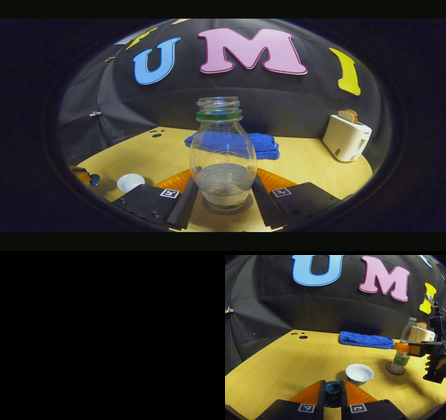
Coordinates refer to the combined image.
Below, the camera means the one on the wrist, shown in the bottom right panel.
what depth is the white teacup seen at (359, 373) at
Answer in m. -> 0.263m.
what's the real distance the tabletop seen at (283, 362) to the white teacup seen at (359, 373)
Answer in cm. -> 27.5cm.
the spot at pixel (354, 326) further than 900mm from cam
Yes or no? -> No.
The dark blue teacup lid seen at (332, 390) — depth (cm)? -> 11.6cm.
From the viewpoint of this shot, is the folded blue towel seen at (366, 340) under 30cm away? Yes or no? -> No.
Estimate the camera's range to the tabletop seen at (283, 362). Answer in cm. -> 31.4cm.
